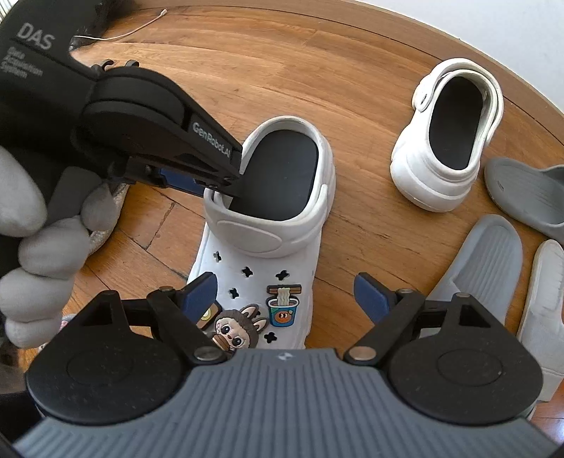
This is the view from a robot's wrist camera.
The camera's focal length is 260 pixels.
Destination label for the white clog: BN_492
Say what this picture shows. It shows a robotic gripper at the heel of a white clog on a wooden floor, with other shoes nearby.
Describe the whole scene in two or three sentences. Several shoes rest on a wooden floor near a pale wall, including white clogs and grey slip-on footwear. A black robotic gripper is at the heel of a white clog decorated with charms, and a second robot hand with pale grey fingertips is visible at the left edge. Another gripper's dark jaws with blue inner pads frame the bottom of the view.
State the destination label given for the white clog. The destination label for the white clog is BN_492.
What is the distance between the camera and the matching white clog at pixel <448, 140>? approx. 8.6 inches
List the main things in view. White clogs, grey slip-on footwear, robotic grippers, wooden floor, pale wall
